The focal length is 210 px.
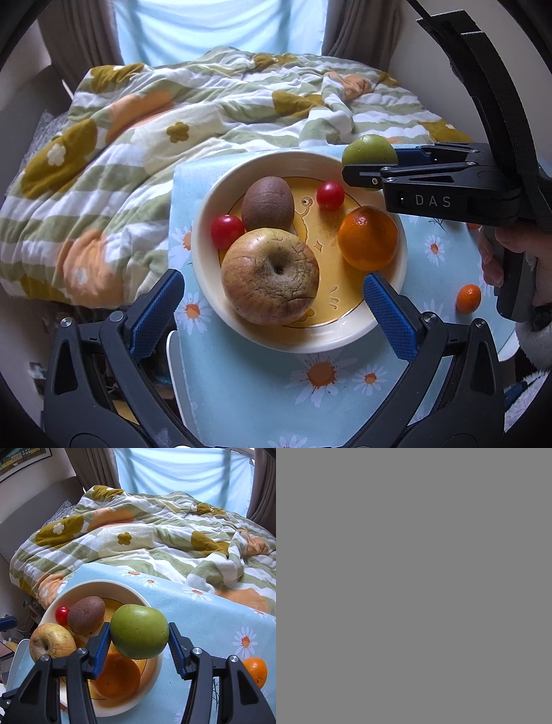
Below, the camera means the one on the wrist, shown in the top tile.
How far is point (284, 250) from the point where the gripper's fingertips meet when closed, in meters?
0.015

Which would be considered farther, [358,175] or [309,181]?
[309,181]

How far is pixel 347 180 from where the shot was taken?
0.171 metres

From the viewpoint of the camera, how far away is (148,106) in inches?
21.44

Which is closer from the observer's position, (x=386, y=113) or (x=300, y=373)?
(x=300, y=373)

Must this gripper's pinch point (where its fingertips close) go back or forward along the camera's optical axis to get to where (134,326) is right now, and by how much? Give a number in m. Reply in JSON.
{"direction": "back", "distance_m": 0.070}

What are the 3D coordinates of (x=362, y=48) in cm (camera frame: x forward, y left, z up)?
(100.9, -58.2, 107.7)

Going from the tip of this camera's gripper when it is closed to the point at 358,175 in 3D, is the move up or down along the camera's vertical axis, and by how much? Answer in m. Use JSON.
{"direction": "up", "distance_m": 0.063}

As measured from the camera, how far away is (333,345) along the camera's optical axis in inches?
5.20

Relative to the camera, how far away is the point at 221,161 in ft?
0.896

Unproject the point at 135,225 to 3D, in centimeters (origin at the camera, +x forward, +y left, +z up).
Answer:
(38.0, 29.5, -2.9)

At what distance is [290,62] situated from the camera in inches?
32.39

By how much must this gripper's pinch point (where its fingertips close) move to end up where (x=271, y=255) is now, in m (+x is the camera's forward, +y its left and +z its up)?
(0.007, 0.002, 0.006)

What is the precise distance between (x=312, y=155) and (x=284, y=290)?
157 millimetres

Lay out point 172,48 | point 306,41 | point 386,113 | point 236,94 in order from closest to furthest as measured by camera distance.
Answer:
point 236,94 < point 386,113 < point 172,48 < point 306,41

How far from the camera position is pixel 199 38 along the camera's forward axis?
91.2cm

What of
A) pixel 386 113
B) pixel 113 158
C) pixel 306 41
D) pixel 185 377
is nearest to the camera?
pixel 185 377

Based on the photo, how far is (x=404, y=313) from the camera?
7.0 cm

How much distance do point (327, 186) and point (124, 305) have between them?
520 mm

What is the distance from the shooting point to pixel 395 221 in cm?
19.1

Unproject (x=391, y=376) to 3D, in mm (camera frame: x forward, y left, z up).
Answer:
(139, -116, -164)

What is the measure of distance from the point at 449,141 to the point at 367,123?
0.307m

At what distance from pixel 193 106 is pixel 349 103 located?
0.570 metres

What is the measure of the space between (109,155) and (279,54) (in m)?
0.984

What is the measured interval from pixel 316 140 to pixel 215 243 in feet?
1.180

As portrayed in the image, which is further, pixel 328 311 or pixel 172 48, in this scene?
pixel 172 48

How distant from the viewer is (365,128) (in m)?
0.620
